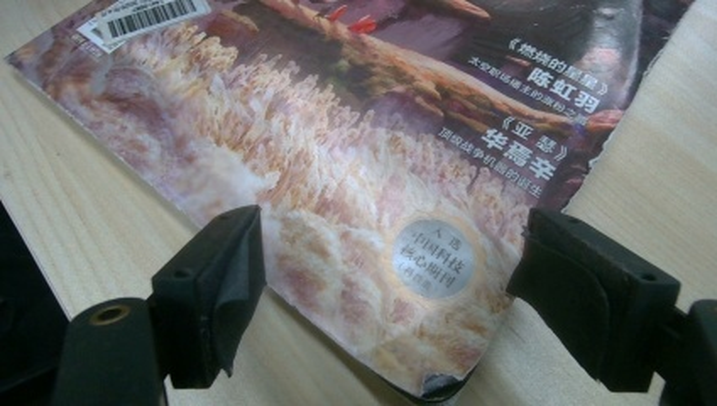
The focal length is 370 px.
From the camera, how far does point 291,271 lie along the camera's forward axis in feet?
0.31

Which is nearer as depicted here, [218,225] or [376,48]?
[218,225]

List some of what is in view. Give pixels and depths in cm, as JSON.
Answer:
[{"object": "glossy red magazine cover", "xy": [355, 170], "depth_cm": 10.1}]

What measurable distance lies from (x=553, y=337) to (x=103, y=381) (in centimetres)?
11.3

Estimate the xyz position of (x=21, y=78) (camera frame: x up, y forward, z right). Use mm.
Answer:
(47, 135, -124)

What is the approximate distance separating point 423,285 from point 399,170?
0.103ft

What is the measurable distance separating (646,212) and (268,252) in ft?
0.41

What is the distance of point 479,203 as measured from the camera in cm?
9.7

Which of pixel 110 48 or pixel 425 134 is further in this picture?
pixel 110 48

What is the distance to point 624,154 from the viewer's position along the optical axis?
0.13 m

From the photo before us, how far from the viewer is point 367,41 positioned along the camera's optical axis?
123 mm

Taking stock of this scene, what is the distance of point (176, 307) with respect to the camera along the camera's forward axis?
2.39 inches

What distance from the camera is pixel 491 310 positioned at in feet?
0.30

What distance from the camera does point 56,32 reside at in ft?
0.47

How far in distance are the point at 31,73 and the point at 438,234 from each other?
158 millimetres

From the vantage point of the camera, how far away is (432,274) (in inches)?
3.64

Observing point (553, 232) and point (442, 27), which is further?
point (442, 27)

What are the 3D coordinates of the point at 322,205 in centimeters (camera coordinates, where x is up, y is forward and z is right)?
(0.0, 9.8, -0.9)
